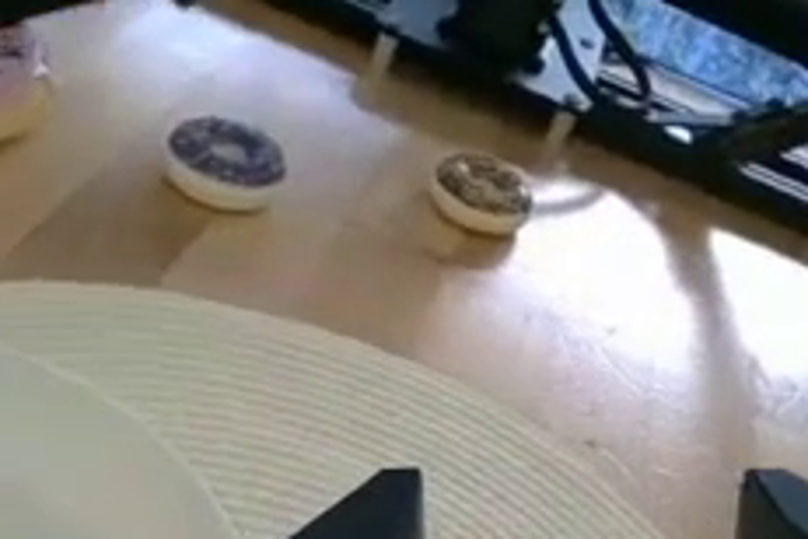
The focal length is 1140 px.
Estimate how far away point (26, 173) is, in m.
0.419
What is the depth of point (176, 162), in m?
0.437
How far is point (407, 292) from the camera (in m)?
0.446
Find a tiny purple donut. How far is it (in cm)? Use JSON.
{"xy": [218, 145], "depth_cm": 45.2}
